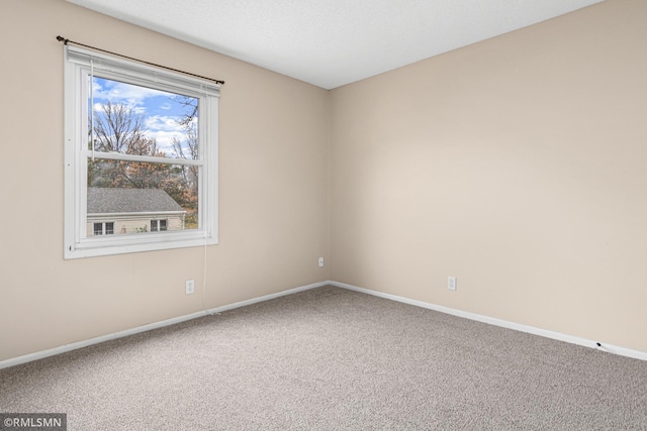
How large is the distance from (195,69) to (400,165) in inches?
87.1

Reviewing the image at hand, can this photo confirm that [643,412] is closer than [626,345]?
Yes

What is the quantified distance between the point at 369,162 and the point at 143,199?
2368mm

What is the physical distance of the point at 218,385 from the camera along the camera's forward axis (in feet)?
6.88

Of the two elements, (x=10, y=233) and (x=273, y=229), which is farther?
(x=273, y=229)

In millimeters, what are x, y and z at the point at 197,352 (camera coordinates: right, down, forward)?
(-902, 986, 2543)

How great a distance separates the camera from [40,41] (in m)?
2.40

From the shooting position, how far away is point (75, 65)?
2.55 m

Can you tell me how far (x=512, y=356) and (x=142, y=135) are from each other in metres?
3.33

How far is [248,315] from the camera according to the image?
132 inches

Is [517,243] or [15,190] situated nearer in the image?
[15,190]

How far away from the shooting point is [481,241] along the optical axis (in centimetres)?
320

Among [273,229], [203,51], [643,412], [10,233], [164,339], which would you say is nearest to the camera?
[643,412]

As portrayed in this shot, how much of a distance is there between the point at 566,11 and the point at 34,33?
377 centimetres

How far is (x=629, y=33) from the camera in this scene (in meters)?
2.43

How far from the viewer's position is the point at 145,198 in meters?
3.01

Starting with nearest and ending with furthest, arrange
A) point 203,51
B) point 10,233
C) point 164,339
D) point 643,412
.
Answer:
point 643,412, point 10,233, point 164,339, point 203,51

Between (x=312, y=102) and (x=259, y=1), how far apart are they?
1840 millimetres

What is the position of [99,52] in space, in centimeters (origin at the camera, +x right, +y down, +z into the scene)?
(-167, -121, 264)

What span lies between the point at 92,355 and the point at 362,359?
6.15 feet

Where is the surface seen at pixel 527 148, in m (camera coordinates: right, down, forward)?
(1.67, -0.55, 2.91)

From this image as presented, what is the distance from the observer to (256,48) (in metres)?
3.28

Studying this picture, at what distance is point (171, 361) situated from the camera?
2398 mm
